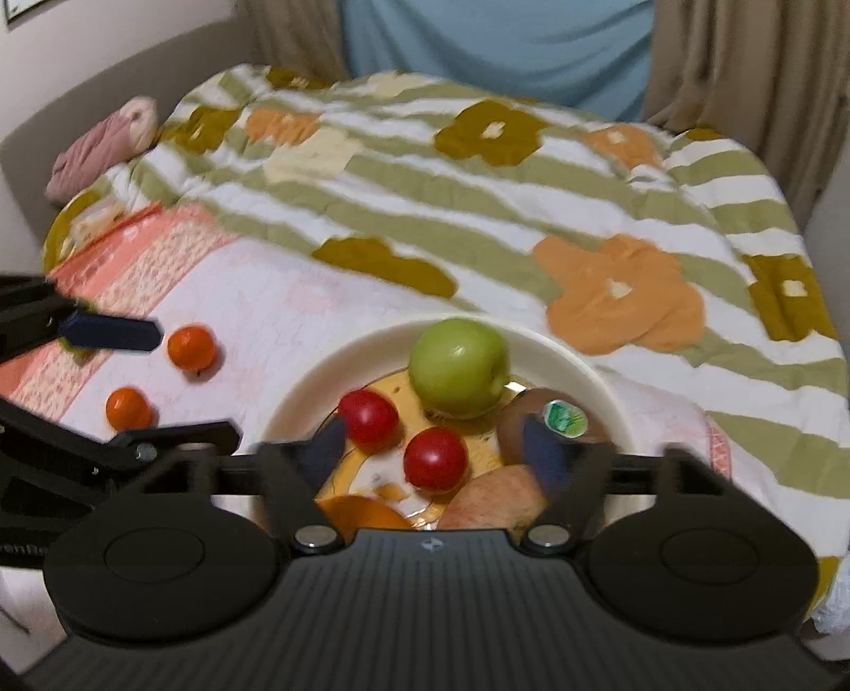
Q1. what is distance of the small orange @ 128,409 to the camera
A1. Depth: 20.6 cm.

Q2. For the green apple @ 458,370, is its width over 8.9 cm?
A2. nope

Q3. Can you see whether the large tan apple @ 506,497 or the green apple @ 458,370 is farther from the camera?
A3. The green apple is further.

